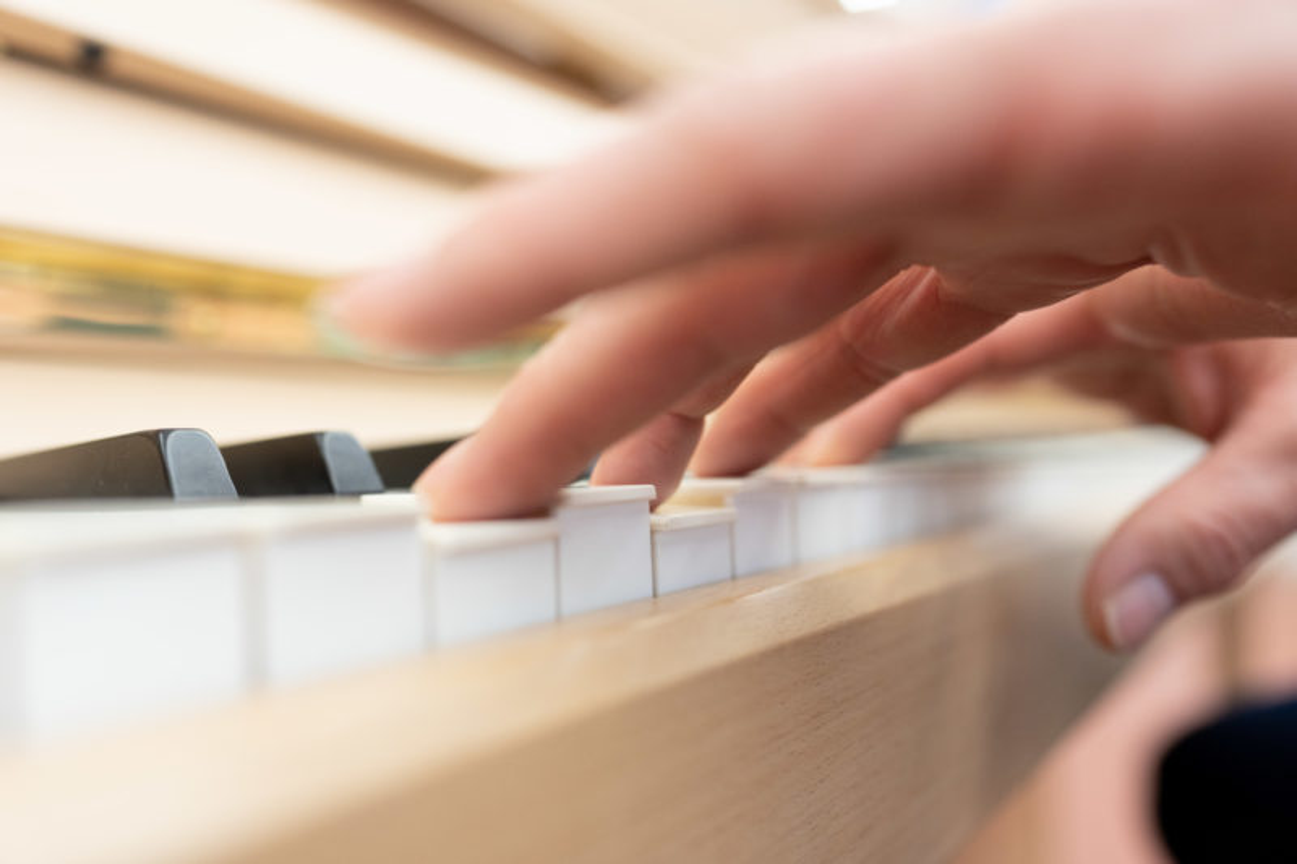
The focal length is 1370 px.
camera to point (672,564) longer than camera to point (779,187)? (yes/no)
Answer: Yes
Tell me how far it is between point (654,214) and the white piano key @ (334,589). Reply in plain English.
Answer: Between point (654,214) and the white piano key @ (334,589), the distance is 60 mm.
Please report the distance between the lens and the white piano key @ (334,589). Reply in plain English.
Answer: The white piano key @ (334,589) sits 168 mm from the camera.
